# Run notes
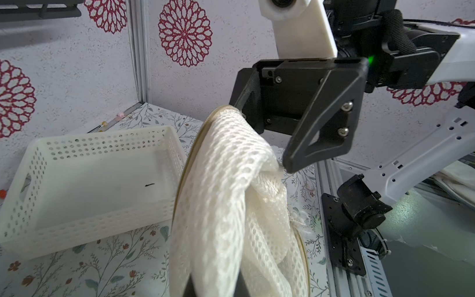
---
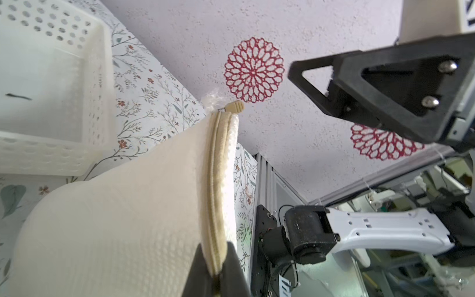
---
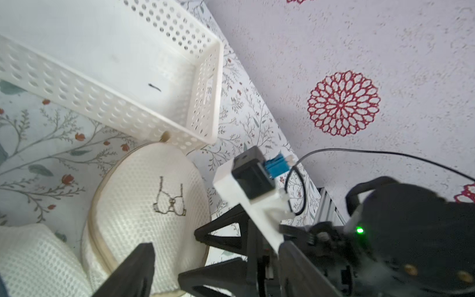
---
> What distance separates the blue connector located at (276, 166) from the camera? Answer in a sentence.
Seen from the camera, the blue connector located at (276, 166) lies at a depth of 173 mm.
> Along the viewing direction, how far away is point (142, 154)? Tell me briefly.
The distance between the lens and point (142, 154) is 200 mm.
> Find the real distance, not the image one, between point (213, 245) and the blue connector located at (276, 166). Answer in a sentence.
Measured point to point, point (213, 245) and the blue connector located at (276, 166) are 134 mm apart.
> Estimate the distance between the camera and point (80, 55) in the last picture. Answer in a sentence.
The distance between the lens and point (80, 55) in the last picture is 252 mm.
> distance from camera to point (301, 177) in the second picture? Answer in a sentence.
By my estimate, point (301, 177) in the second picture is 734 mm from the camera.
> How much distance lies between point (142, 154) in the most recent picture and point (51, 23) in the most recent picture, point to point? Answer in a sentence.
The actual distance between point (142, 154) in the most recent picture and point (51, 23) in the most recent picture is close to 230 mm.
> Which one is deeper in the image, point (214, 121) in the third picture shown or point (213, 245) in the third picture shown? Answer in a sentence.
Out of point (213, 245) in the third picture shown and point (214, 121) in the third picture shown, the one further from the camera is point (214, 121) in the third picture shown.
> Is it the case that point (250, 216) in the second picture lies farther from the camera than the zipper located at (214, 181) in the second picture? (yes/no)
Yes
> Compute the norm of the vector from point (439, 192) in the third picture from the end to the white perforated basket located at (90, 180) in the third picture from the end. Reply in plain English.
Straight-line distance, point (439, 192) in the third picture from the end to the white perforated basket located at (90, 180) in the third picture from the end: 1126 mm.
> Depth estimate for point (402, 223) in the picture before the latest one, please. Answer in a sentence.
From the lens, point (402, 223) in the picture before the latest one is about 377 mm away.
